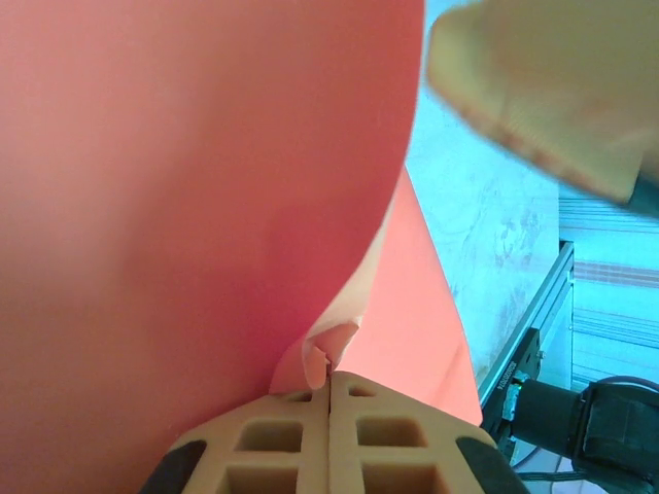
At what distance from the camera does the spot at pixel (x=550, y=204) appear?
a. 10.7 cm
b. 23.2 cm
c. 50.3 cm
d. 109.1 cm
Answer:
c
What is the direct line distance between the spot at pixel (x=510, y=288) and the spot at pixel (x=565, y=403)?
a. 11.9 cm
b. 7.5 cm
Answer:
a
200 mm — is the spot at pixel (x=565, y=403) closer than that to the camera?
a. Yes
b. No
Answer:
b
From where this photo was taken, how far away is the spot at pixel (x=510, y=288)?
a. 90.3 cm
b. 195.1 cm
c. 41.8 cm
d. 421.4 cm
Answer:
c
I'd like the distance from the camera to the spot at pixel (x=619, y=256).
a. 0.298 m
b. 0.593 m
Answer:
b
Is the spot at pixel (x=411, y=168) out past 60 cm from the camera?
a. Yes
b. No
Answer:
b
